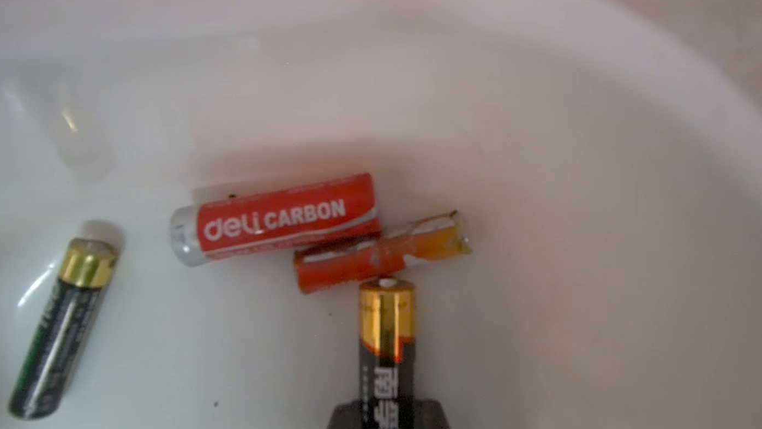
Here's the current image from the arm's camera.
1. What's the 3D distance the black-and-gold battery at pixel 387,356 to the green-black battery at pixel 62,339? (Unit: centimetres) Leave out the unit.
8.0
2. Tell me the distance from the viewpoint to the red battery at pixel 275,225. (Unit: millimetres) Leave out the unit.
86
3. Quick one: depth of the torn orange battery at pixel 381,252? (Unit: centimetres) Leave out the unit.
9.0
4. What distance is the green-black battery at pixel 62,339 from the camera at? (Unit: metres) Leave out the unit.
0.090
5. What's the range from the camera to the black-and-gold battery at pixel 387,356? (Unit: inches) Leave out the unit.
3.4
